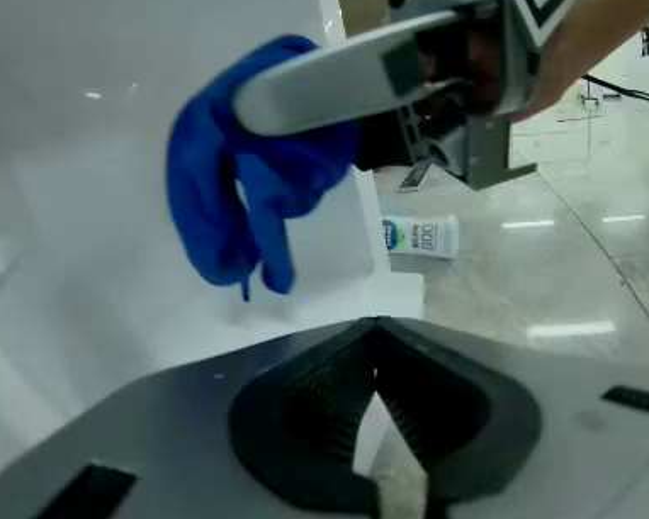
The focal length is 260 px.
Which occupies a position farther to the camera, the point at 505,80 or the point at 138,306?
the point at 138,306

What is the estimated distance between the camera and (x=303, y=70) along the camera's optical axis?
74 millimetres

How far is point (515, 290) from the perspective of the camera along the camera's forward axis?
270 millimetres

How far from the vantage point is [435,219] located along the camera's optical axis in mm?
351

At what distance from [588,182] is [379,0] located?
82.8 centimetres

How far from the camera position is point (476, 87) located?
93 millimetres

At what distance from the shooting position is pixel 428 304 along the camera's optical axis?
30.7 centimetres

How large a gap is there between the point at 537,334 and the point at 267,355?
0.876 feet

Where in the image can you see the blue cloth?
[242, 185]

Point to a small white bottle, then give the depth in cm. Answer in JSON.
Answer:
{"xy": [420, 236], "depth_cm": 36.3}

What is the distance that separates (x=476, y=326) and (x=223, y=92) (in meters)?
0.301

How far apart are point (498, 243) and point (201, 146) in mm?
420

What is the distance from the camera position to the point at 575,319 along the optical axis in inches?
7.97

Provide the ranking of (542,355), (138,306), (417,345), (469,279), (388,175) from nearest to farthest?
(542,355) → (417,345) → (138,306) → (469,279) → (388,175)

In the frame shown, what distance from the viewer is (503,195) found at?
1.580ft

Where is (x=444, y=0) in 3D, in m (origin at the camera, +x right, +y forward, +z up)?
(0.052, 0.070, 0.117)

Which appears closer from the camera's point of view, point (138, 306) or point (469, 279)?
point (138, 306)

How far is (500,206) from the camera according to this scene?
44.9cm

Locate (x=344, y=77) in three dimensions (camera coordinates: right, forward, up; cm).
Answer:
(0.5, 7.6, 6.5)
